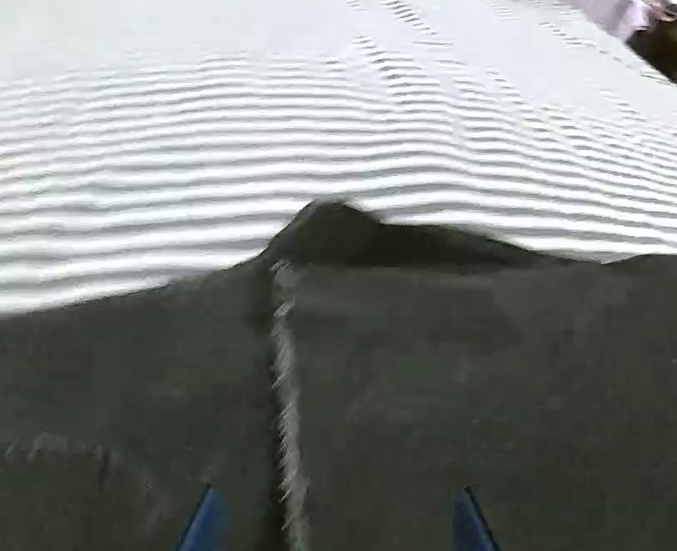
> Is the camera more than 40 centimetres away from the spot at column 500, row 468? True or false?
False.
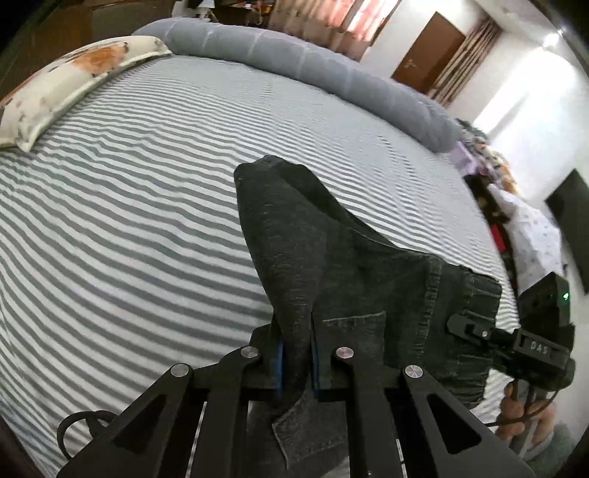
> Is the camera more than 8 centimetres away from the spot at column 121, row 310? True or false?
True.
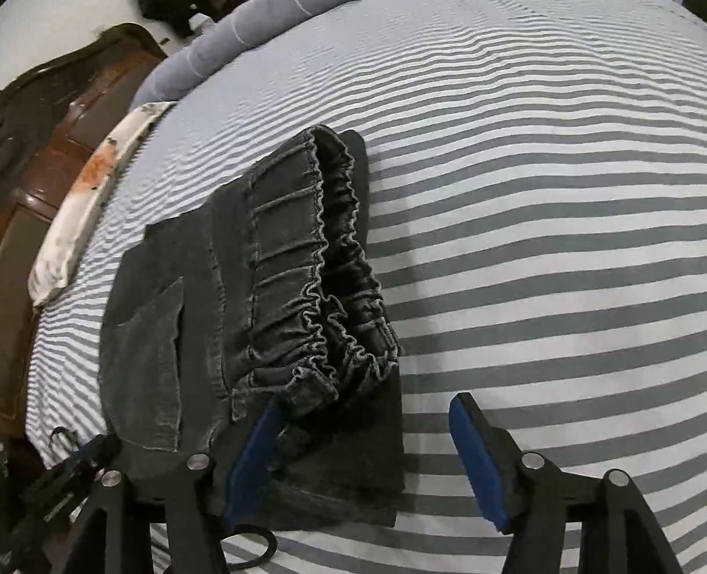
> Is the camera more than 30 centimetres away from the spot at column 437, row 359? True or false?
False.
